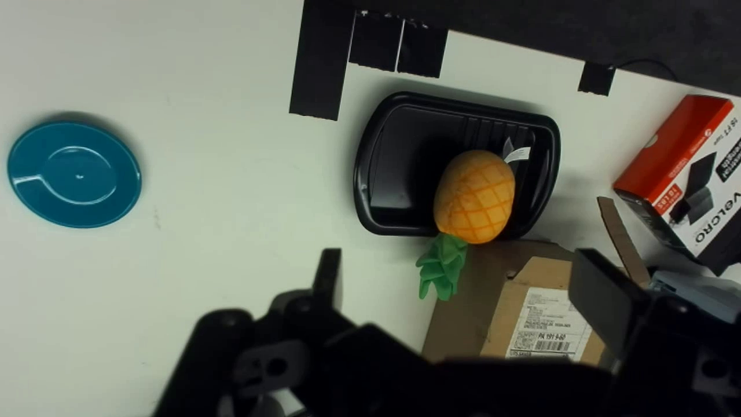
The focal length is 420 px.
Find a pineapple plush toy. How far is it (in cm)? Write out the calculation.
Location: (474, 194)
Opposite edges: (446, 299), (487, 151)
Apparent size = sqrt((487 - 446)^2 + (299 - 151)^2) = 154 px
True size ≈ 17.1 cm
Depth = focal length * true size / apparent size = 420 * 17.1 / 154 = 46.6 cm
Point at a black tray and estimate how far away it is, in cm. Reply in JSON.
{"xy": [423, 128], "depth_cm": 46.7}
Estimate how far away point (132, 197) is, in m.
0.394
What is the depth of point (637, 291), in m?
0.127
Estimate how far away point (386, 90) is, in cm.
44.4
